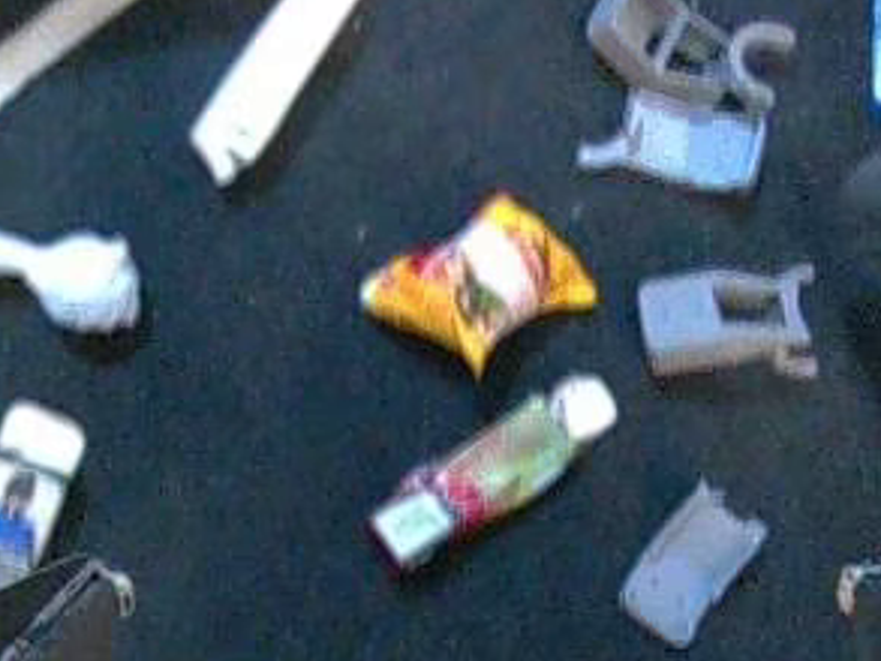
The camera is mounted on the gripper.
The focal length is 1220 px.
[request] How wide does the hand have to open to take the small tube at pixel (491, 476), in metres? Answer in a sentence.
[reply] The width of the small tube at pixel (491, 476) is 0.049 m.
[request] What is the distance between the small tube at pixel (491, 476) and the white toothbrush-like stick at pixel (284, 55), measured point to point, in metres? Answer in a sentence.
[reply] The vector from the small tube at pixel (491, 476) to the white toothbrush-like stick at pixel (284, 55) has a length of 0.265 m.
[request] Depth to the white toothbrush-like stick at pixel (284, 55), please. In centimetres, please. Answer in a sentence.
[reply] The camera sees the white toothbrush-like stick at pixel (284, 55) at a depth of 68.7 cm.
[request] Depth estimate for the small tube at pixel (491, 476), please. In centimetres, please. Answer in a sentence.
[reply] Relative to the camera, the small tube at pixel (491, 476) sits at a depth of 68.3 cm.
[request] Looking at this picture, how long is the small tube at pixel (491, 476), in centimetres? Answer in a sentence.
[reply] In real life, the small tube at pixel (491, 476) is about 15.9 cm long.
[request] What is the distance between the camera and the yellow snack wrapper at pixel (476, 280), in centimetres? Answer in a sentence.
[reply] Measured from the camera, the yellow snack wrapper at pixel (476, 280) is 67.2 cm away.
